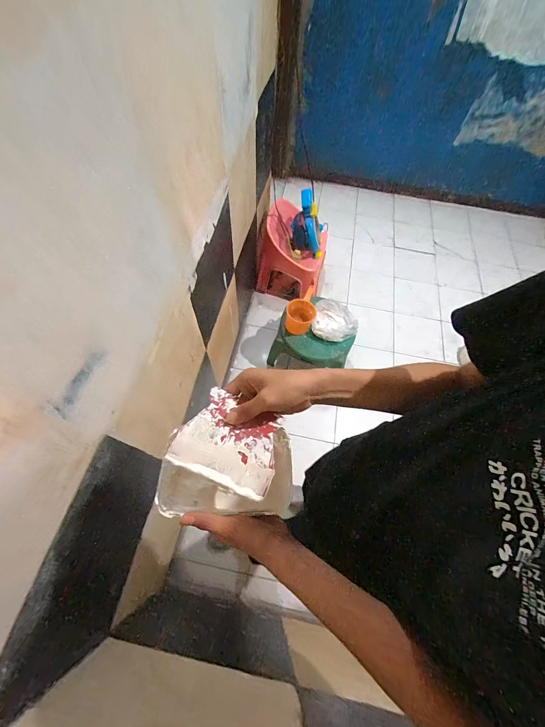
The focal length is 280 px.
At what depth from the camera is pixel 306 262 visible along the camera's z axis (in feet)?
4.891

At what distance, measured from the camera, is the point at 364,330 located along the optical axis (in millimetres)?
1757

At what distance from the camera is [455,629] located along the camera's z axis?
28.5cm

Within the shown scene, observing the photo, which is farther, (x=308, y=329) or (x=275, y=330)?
(x=275, y=330)

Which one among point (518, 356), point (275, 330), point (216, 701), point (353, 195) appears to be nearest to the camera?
point (518, 356)

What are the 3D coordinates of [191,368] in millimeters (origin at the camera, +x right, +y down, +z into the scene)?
(-250, 17, 869)

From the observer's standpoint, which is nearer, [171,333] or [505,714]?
[505,714]

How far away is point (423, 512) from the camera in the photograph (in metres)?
0.363

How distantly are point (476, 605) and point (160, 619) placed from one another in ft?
2.452

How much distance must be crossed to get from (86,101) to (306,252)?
4.093 ft

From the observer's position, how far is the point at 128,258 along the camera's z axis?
475mm

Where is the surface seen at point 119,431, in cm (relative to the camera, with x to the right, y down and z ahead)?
(-29.1, 12.8, 53.6)

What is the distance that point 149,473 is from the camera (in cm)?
64.4

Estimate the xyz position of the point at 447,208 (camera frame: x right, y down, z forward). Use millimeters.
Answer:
(1327, -1177, 2145)

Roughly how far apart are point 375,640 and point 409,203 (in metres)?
2.616

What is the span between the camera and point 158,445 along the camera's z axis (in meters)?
0.712

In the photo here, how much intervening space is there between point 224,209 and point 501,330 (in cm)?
87.7

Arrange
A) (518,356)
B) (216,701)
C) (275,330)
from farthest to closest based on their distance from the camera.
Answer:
1. (275,330)
2. (216,701)
3. (518,356)

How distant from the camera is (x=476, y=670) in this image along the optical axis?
0.260 metres

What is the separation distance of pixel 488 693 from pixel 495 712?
0.011 m

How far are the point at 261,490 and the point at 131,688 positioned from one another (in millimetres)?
528

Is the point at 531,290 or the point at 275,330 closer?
the point at 531,290

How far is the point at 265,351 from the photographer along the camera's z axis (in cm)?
159.7
